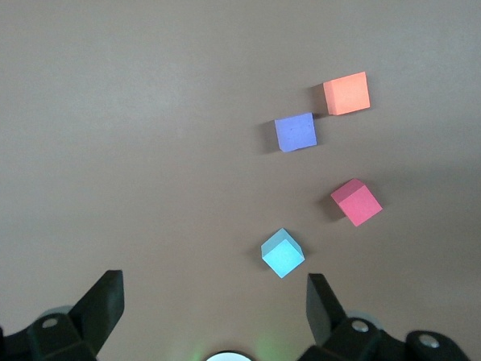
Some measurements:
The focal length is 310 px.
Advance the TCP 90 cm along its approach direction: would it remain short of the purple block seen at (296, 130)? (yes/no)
No.
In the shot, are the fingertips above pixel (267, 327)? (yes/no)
Yes.
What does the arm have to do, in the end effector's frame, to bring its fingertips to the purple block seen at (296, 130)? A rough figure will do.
Right: 12 cm, then up: 10 cm, then forward: 41 cm.
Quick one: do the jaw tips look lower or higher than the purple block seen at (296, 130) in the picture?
Lower.
